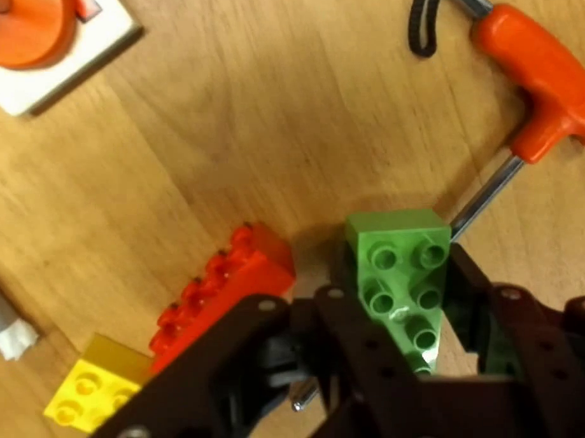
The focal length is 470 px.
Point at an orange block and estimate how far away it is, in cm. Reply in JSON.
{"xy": [233, 278], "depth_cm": 16.0}
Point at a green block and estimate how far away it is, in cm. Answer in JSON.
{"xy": [403, 266], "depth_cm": 15.6}
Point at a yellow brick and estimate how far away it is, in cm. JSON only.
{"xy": [96, 384], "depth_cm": 18.6}
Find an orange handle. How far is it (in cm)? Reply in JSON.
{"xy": [552, 82], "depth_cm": 16.8}
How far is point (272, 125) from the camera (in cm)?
17.9
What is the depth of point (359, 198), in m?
0.193
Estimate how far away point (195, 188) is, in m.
0.184
